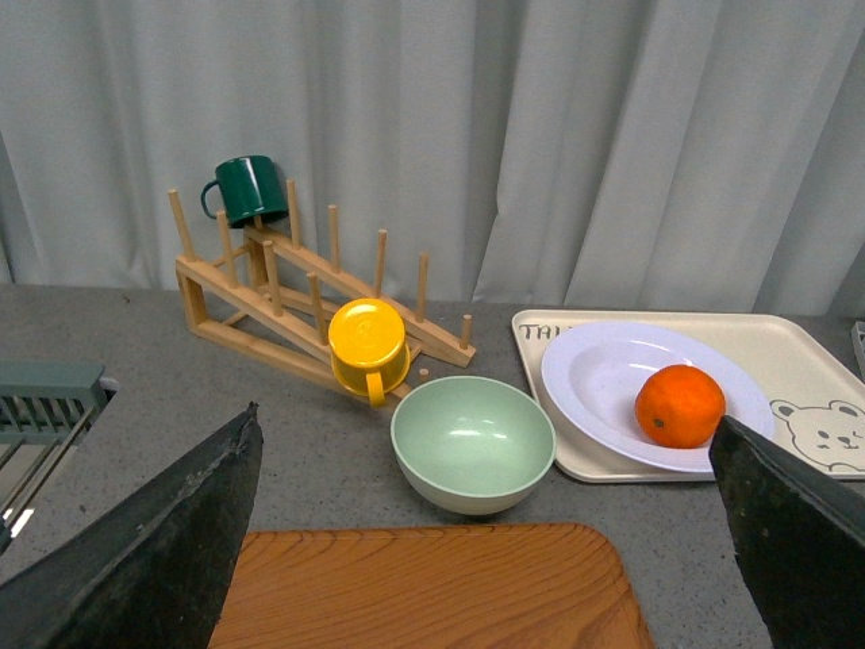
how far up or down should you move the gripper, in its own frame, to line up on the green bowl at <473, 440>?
The up/down move of the end effector in its own frame that lines it up with the green bowl at <473, 440> is 0.27 metres down.
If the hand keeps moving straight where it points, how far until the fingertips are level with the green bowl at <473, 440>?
The fingertips would come level with the green bowl at <473, 440> after a forward move of 0.30 metres.
